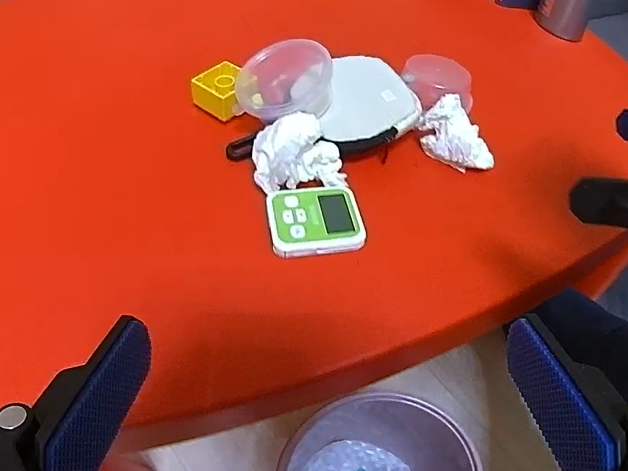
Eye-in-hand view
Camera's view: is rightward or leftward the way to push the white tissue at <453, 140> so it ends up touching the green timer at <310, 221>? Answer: leftward
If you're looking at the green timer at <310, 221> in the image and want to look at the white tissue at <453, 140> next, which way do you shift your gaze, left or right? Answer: right
